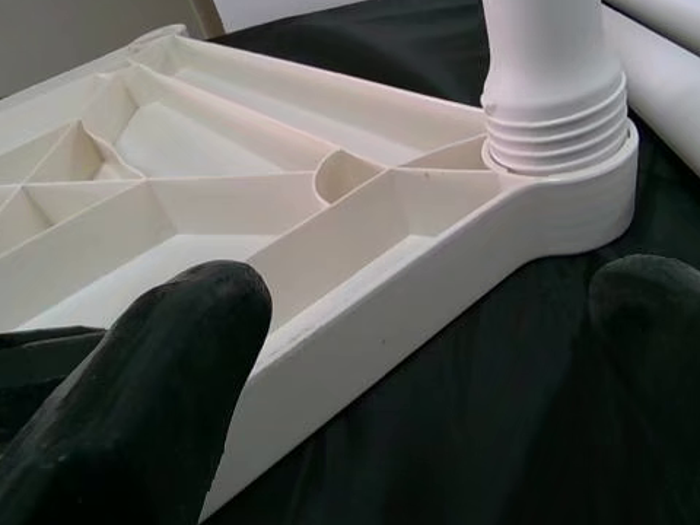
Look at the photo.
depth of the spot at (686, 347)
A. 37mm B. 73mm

B

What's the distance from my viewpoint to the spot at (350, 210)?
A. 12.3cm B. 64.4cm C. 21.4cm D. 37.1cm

C

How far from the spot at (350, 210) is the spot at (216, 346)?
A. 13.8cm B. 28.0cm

A

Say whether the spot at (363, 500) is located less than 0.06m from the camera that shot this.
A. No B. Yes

A

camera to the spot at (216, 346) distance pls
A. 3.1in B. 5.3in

A

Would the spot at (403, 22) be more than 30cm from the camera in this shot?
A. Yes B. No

A

